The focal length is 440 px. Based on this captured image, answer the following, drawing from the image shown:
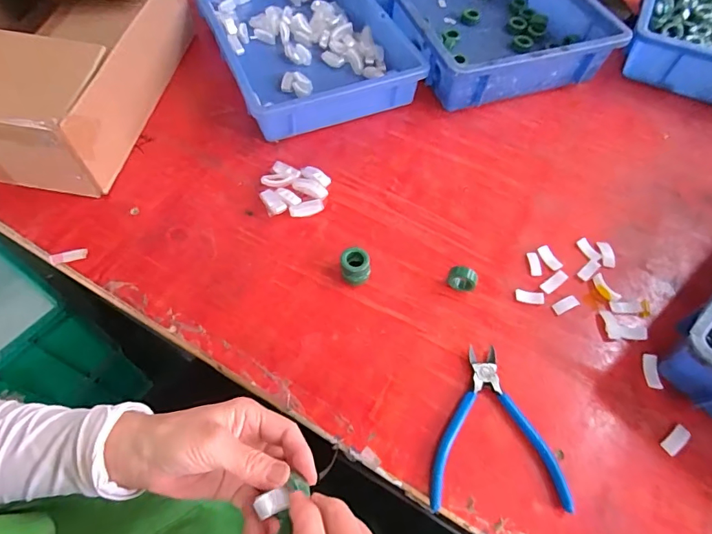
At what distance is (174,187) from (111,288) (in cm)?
14.1

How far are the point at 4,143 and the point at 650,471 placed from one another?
0.698 meters

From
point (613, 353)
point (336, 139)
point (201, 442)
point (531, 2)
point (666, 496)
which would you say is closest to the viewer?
point (201, 442)

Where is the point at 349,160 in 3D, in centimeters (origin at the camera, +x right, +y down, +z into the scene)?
(-0.8, -13.7, 57.2)

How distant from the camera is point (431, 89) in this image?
642 mm

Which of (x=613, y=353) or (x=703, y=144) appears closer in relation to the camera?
(x=613, y=353)

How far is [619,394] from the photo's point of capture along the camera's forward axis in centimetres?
43.5

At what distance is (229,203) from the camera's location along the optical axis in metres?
0.526

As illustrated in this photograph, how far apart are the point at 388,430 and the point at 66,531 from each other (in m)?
0.279

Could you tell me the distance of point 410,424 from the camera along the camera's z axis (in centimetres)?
40.8

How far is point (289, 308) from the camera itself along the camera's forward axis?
46.3 centimetres

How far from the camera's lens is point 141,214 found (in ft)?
1.681

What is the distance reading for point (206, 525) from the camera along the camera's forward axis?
0.411m

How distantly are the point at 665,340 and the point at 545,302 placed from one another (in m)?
0.121

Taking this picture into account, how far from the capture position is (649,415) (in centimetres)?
42.5

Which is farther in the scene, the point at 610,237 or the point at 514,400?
the point at 610,237

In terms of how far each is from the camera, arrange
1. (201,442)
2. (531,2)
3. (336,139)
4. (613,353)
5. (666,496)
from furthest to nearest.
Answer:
(531,2), (336,139), (613,353), (666,496), (201,442)

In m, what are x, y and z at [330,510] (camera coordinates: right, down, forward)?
(-0.016, 0.154, 0.281)

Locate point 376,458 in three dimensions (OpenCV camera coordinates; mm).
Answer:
(18, 169, 391)

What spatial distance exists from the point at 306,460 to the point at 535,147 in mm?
497

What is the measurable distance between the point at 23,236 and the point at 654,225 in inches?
28.66

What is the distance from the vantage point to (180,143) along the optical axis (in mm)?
574

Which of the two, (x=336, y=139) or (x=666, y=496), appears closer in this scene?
(x=666, y=496)
